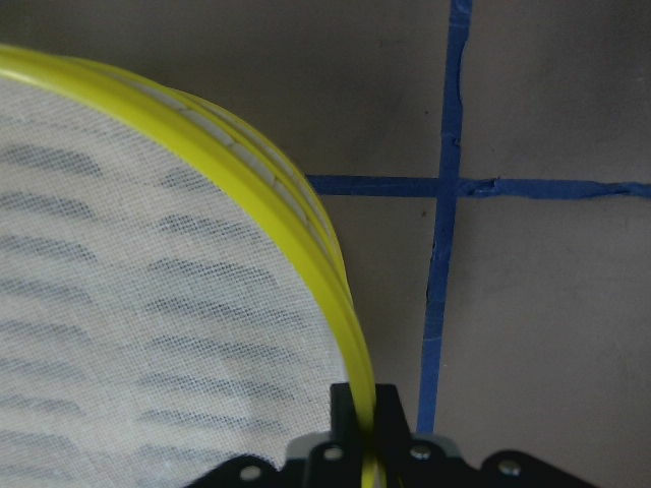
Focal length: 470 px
Please tell me the depth of the spot at (239, 240) as seen from the camera.
=> ~6.0 inches
Estimate how far from the lens the spot at (38, 358) is.
=> ~6.6 inches
Please tell me the depth of the spot at (282, 53) as seen from the camera.
=> ~8.8 inches
depth from camera for the spot at (143, 217)
=> ~6.0 inches
In three-dimensional space, how far apart are the spot at (239, 240) and the spot at (38, 358)?
=> ~3.4 inches
How far is the spot at (238, 144) from me, looking through this camera?
=> ~5.4 inches
Distance of the spot at (108, 161) from the lens?
=> ~5.7 inches
If you stretched a string from the spot at (282, 53) straight to the spot at (143, 217), how long would it be?
=> ~4.5 inches
